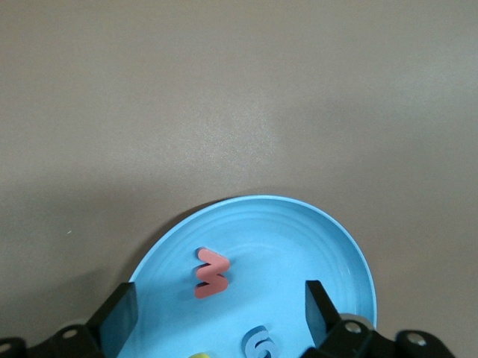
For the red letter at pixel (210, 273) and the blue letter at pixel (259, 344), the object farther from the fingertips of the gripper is the blue letter.
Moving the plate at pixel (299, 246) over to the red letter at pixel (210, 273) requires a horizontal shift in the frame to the left.
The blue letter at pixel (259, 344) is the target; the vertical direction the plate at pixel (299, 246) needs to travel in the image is down.
